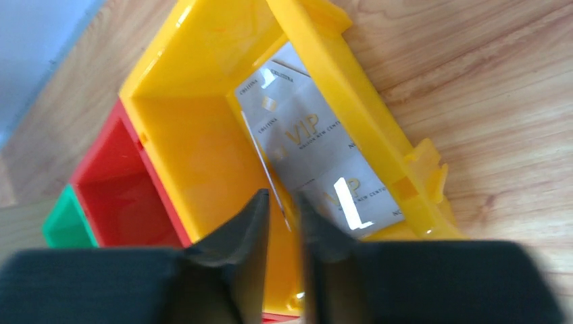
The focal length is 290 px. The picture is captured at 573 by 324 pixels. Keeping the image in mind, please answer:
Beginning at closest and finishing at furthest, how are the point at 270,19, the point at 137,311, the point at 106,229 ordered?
the point at 137,311, the point at 270,19, the point at 106,229

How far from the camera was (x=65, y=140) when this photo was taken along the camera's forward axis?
428 millimetres

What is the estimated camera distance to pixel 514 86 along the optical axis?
0.14 m

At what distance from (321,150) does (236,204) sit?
0.07 meters

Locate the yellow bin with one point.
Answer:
(337, 61)

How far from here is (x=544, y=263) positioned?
0.465 ft

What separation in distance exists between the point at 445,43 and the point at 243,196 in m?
0.14

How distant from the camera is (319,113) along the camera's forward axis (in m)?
0.18

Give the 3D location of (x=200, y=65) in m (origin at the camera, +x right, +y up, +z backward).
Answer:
(-0.050, 0.058, -0.175)

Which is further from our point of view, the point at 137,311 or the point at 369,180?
the point at 369,180

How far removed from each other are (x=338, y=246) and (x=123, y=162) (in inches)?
8.93

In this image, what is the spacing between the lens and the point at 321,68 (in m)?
0.10

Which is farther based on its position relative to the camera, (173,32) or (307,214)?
(173,32)

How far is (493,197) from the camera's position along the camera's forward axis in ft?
0.48

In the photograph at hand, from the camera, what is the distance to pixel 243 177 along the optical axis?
0.20 m

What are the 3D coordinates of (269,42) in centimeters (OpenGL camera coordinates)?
(-0.9, 7.7, -18.9)

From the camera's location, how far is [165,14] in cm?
25.9

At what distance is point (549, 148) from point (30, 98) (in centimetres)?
65.1
